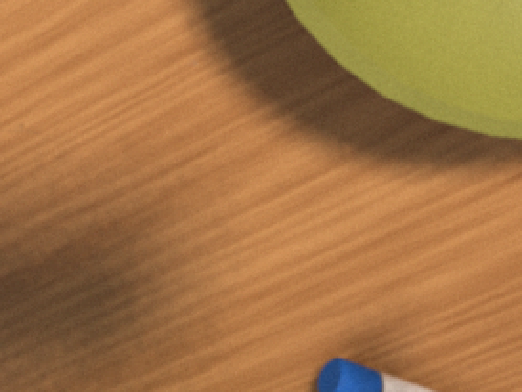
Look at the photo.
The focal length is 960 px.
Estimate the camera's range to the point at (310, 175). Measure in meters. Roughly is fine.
~0.19 m.
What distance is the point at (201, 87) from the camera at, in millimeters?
~169 mm.
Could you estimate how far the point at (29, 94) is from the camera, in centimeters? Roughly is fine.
~17 cm.
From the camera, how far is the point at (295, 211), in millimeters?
~191 mm.
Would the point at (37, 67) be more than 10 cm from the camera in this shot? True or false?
True.
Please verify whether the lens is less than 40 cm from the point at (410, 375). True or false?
True.
